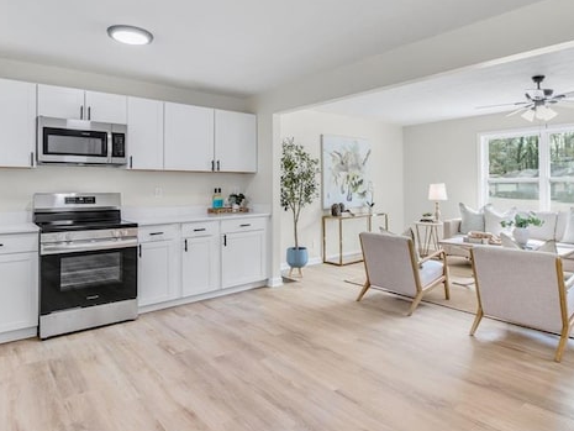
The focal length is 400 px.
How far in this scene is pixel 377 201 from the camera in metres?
7.30

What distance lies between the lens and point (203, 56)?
11.7 ft

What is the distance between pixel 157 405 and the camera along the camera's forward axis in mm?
2409

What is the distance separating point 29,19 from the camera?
281cm

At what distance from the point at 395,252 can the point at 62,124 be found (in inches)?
130

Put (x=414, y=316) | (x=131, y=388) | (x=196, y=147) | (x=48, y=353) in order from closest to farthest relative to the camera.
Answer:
(x=131, y=388)
(x=48, y=353)
(x=414, y=316)
(x=196, y=147)

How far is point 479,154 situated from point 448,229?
145cm

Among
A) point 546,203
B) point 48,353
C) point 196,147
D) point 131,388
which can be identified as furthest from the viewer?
point 546,203

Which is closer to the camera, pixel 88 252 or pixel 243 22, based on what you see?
pixel 243 22

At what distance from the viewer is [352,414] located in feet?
7.45

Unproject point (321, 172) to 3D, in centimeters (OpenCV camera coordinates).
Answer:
(55, -69, 633)

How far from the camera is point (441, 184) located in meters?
6.79

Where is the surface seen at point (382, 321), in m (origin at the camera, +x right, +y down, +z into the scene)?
(0.88, 0.97, 3.72)

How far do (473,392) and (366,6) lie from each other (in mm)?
2538

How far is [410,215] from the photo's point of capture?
25.3ft

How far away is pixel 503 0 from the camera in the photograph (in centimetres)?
245

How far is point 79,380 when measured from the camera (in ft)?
8.91

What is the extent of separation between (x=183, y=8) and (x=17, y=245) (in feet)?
7.48

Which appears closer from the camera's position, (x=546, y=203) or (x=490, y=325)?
(x=490, y=325)

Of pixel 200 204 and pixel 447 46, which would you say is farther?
pixel 200 204

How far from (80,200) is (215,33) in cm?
214

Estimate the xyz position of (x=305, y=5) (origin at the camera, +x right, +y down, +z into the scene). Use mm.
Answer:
(123, -1373, 2572)

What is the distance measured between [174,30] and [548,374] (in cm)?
356
